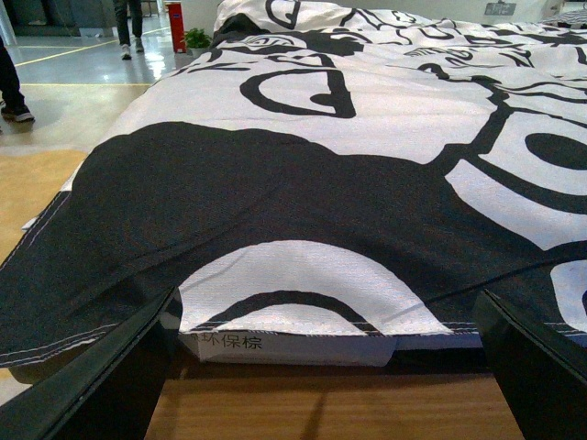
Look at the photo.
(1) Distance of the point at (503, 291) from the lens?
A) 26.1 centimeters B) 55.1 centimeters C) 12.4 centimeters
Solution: C) 12.4 centimeters
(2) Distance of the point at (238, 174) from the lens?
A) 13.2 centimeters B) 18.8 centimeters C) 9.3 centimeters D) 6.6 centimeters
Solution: B) 18.8 centimeters
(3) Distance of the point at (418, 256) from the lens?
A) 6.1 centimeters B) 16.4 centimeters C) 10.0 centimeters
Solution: B) 16.4 centimeters
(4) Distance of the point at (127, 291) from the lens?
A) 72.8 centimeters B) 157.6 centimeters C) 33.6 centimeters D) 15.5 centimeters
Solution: D) 15.5 centimeters
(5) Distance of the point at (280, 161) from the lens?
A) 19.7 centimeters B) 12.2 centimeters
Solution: A) 19.7 centimeters
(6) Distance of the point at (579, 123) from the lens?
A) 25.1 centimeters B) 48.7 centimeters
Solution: A) 25.1 centimeters
